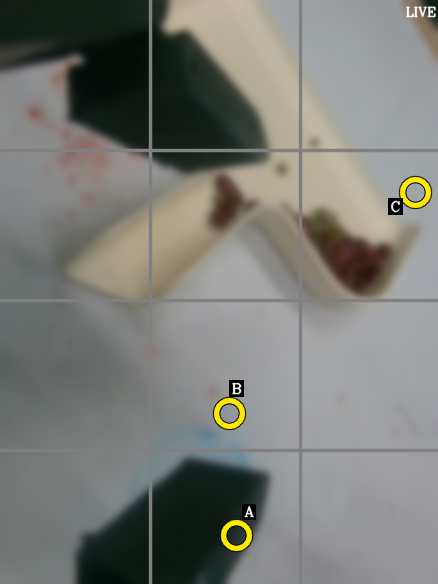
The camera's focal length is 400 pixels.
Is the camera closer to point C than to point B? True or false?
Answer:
False.
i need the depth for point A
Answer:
About 3.2 inches.
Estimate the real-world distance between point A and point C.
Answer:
About 10.2 inches.
